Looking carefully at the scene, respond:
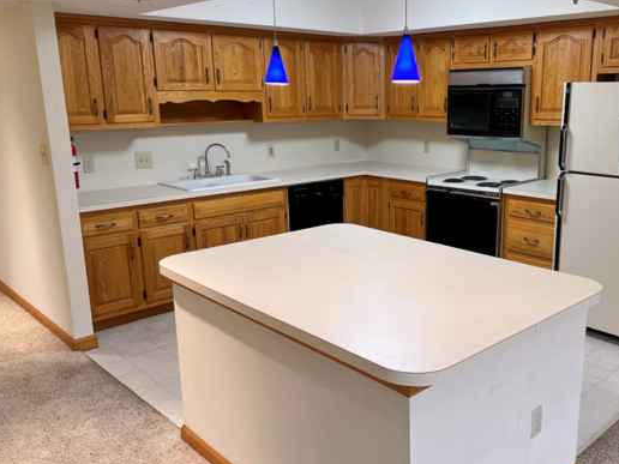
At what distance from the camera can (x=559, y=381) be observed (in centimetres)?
197

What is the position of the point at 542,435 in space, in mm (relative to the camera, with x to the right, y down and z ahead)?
(814, 716, 1959)

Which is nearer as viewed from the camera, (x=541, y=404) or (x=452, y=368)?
(x=452, y=368)

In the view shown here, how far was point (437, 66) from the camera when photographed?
15.1 feet

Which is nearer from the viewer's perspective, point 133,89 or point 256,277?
point 256,277

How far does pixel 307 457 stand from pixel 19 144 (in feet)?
9.14

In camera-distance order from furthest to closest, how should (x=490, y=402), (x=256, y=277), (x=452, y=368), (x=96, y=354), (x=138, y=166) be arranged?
(x=138, y=166) → (x=96, y=354) → (x=256, y=277) → (x=490, y=402) → (x=452, y=368)

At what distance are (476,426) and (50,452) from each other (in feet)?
6.17

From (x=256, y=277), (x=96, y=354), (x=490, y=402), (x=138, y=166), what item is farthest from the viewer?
(x=138, y=166)

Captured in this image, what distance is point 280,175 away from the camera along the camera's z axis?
4909 mm

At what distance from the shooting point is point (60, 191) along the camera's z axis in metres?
3.40

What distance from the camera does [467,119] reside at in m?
4.35

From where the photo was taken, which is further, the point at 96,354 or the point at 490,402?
the point at 96,354

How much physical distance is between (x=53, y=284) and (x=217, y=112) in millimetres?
1832

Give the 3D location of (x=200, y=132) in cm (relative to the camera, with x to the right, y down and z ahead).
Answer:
(-85, -79, 474)

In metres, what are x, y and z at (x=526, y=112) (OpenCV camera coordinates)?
(1.56, -0.87, 4.03)

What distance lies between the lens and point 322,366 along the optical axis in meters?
1.81

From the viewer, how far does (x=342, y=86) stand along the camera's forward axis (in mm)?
5097

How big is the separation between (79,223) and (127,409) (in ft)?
3.79

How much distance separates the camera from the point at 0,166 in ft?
13.7

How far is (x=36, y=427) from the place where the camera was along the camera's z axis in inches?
113

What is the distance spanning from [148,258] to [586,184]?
111 inches

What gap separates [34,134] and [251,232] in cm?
152
